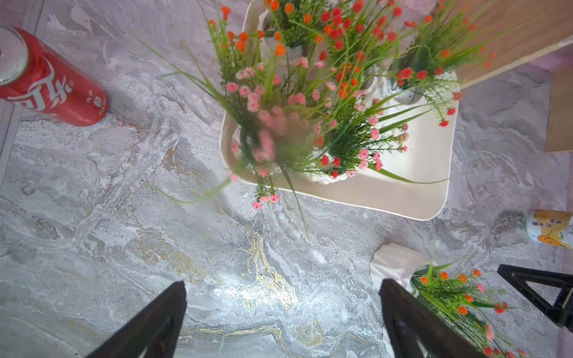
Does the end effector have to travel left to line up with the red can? yes
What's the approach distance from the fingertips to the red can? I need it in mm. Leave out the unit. 149
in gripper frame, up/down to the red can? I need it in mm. up by 72
